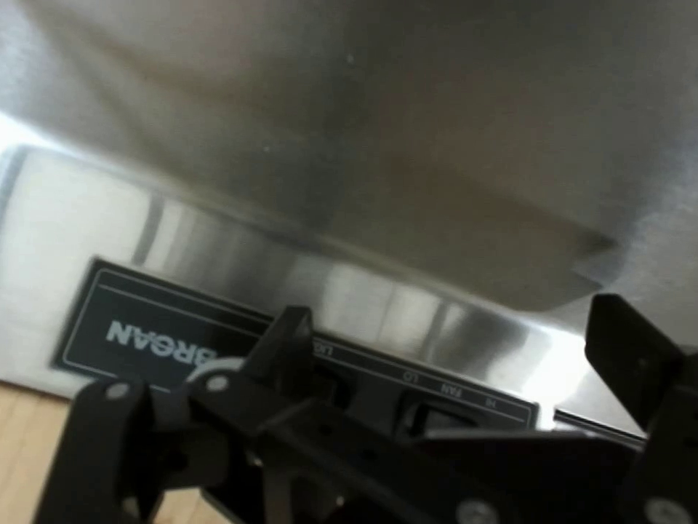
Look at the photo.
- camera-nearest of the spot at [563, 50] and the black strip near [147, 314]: the spot at [563, 50]
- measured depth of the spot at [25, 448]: 13.8 cm
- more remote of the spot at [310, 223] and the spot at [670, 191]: the spot at [310, 223]
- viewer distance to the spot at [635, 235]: 13.4 cm
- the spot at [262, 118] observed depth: 12.6 cm
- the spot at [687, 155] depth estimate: 10.9 cm
